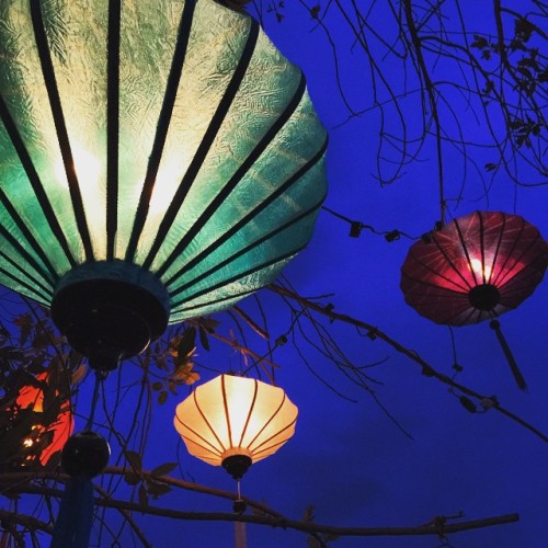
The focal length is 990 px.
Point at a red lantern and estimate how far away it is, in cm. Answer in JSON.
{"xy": [55, 427], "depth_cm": 256.2}
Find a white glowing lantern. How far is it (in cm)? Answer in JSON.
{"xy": [235, 422], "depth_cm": 321.2}
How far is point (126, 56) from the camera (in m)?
1.604
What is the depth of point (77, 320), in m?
1.679
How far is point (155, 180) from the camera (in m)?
1.653
